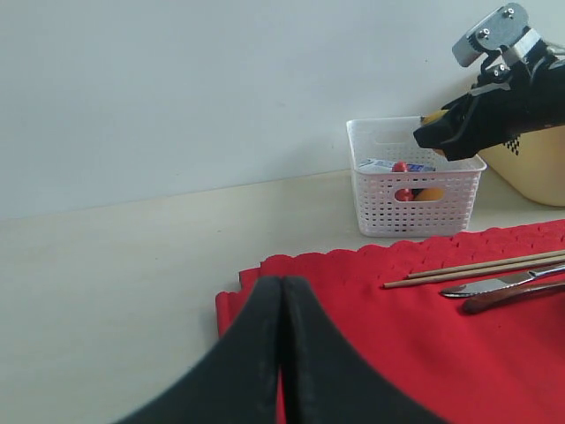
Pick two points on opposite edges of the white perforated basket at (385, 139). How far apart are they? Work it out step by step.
Real span ≈ 14.4 cm
Edge pixels: (352, 179), (480, 173)
Apparent span = √((480 - 352)² + (179 - 173)²) = 128 px
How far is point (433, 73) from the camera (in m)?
0.738
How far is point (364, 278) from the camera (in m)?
0.464
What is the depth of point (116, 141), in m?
0.653
